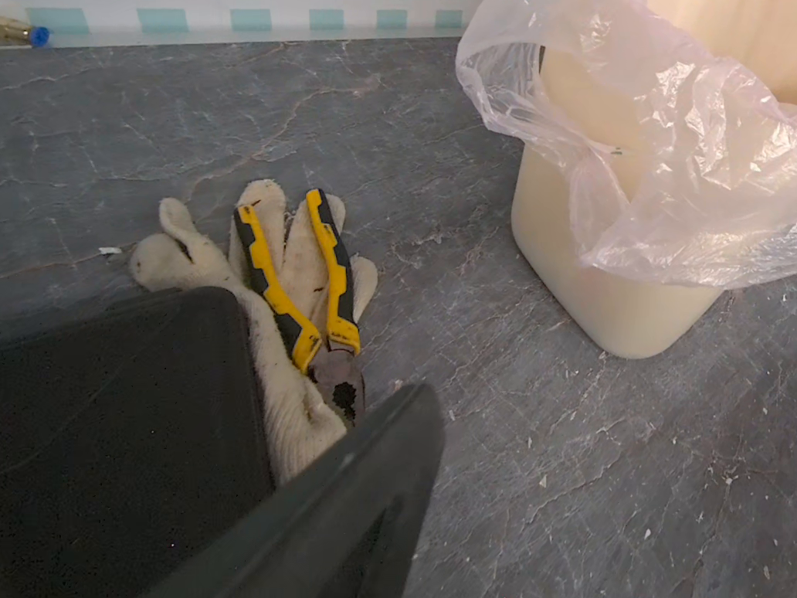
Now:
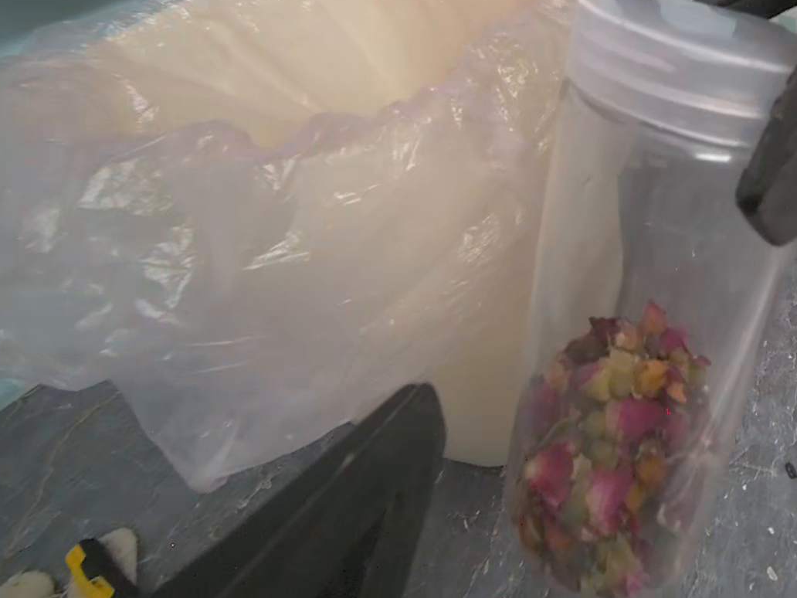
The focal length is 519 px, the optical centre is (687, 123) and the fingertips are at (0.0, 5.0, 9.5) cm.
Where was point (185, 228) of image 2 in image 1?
[722, 129]
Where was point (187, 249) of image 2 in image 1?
[718, 142]
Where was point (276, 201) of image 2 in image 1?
[776, 150]
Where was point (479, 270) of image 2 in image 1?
[792, 250]
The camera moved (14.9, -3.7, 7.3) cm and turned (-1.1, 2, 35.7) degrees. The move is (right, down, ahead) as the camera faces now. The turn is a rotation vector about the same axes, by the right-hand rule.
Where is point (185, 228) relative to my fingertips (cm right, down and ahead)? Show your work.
In image 1: (722, 129)
Lens distortion: small
Without the rotation = (722, 129) rotated by (1.1, -2, -35.7) degrees = (699, 104)
Shift in x = 699 − 185 = 514 px
Pixels from centre = 699 − 687 = 12 px
Depth = (focal length × move right − pixels from centre × move ahead) / shift = (519 × 14.9 − 12 × 7.3) / 514 = (7733.1 − 87.6) / 514 = 7645.5 / 514 = 14.9 cm
Right of the camera ≈ -14.5 cm
Down from the camera ≈ 2.8 cm
Offset = (right, down, depth) − fingertips = (-14.5, 2.8, 14.9) − (0.0, 5.0, 9.5) = (-14.5, -2.2, 5.4) cm
Between the fingers? no
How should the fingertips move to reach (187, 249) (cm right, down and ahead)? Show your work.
In image 1: (718, 142)
Lens distortion: small
Without the rotation = (718, 142) rotated by (1.1, -2, -35.7) degrees = (703, 116)
Shift in x = 703 − 187 = 516 px
Pixels from centre = 703 − 687 = 16 px
Depth = (focal length × move right − pixels from centre × move ahead) / shift = (519 × 14.9 − 16 × 7.3) / 516 = (7733.1 − 116.8) / 516 = 7616.3 / 516 = 14.8 cm
Right of the camera ≈ -14.3 cm
Down from the camera ≈ 3.4 cm
Offset = (right, down, depth) − fingertips = (-14.3, 3.4, 14.8) − (0.0, 5.0, 9.5) = (-14.3, -1.6, 5.3) cm
Between the fingers? no
